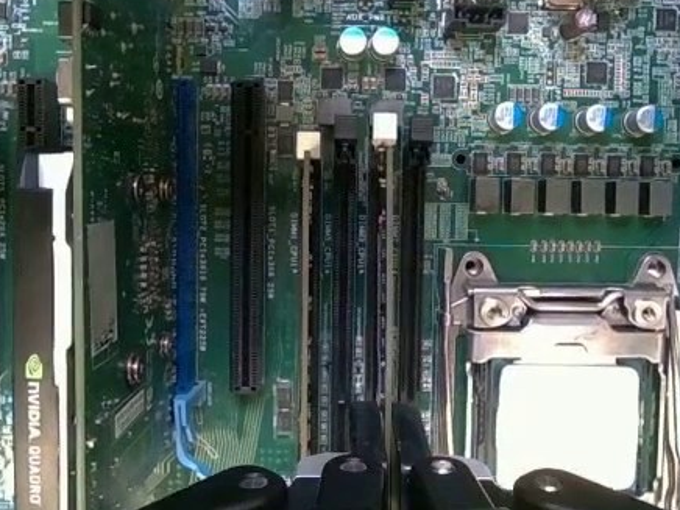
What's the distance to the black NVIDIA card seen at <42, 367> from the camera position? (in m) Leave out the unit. 0.116
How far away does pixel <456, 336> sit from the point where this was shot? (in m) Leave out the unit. 0.185
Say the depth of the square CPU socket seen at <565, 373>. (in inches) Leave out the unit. 7.2
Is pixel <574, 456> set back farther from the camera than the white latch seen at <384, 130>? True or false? true
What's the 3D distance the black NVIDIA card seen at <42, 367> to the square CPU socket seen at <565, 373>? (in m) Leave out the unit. 0.141
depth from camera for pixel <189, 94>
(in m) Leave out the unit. 0.176
